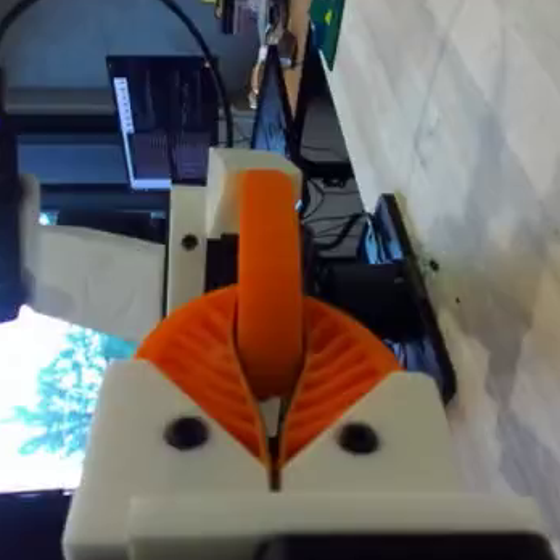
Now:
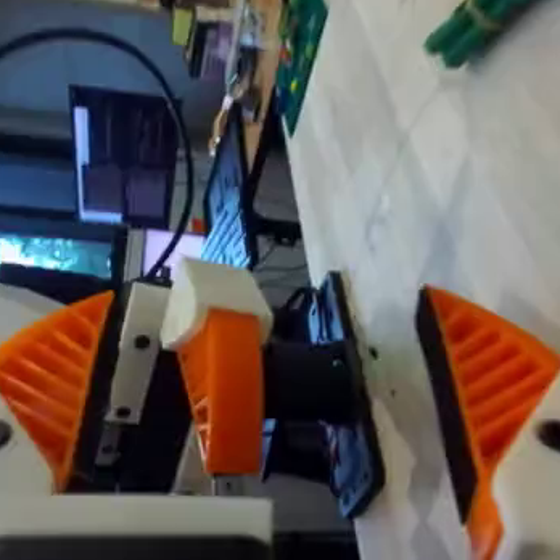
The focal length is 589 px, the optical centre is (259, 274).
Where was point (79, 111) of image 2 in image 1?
[119, 81]
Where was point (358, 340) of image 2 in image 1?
[417, 256]
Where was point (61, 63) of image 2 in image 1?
[96, 33]
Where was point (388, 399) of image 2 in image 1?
[454, 308]
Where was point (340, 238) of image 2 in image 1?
[390, 160]
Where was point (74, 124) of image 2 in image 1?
[116, 95]
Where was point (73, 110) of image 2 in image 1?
[112, 81]
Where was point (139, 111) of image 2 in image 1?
[176, 74]
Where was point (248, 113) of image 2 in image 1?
[286, 60]
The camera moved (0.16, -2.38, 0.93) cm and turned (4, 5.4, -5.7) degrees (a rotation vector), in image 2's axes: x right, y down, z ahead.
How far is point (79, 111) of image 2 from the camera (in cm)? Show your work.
Match in image 1: (119, 81)
Lens distortion: small
Without the rotation = (119, 81) rotated by (-4, -5.4, 5.7) degrees = (81, 106)
Shift in y = 106 - 111 = -5 px, too small to triangulate
Depth: about 202.3 cm
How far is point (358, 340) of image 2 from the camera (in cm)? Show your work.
Match in image 1: (417, 256)
Lens distortion: small
Without the rotation = (417, 256) rotated by (-4, -5.4, 5.7) degrees = (358, 310)
Shift in y = 310 - 340 = -30 px
Pixels from centre = 310 - 274 = 36 px
Depth = (focal length * move down - pixels from centre * move ahead) / shift = (589 * (-2.38) - 36 * 0.93) / (-30) = (-1401.82 - 33.48) / (-30) = -1435.3 / (-30) = 47.8 cm
